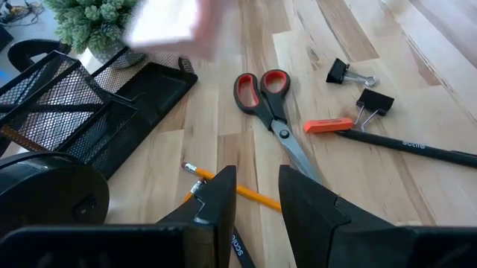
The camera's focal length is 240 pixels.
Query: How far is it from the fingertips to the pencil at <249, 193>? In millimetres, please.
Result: I estimate 132 mm.
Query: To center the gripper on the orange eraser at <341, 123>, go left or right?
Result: Right for the orange eraser at <341, 123>.
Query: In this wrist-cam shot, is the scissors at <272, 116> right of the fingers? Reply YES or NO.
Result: YES
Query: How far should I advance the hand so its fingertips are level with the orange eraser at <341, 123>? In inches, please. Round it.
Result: 6 in more.
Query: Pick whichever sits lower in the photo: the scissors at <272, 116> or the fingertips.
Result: The fingertips are lower in the photo.
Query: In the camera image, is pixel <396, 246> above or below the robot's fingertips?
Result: Pixel <396, 246> appears below the robot's fingertips in the camera image.
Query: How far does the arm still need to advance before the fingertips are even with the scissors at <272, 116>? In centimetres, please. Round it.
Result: 17 cm forward.
